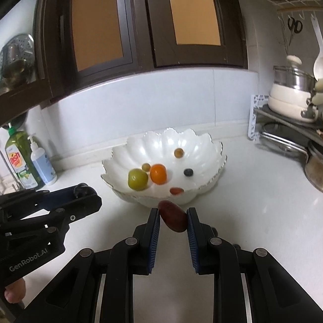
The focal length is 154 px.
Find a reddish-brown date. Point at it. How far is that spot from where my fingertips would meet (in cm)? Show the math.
Where the fingertips would meet: at (173, 213), depth ≈ 12.9 cm
Reddish-brown date: at (173, 219), depth ≈ 11.3 cm
Ahead = object depth - fingertip depth = 11.3 - 12.9 = -1.6 cm
Right of the fingertips ≈ 0.0 cm
Down from the fingertips ≈ 0.1 cm
Total distance = √(ahead² + right² + down²) = √((-1.6)² + 0.0² + 0.1²) = 1.6 cm
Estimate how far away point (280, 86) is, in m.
0.295
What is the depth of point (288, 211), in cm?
24.3
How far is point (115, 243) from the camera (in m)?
0.242
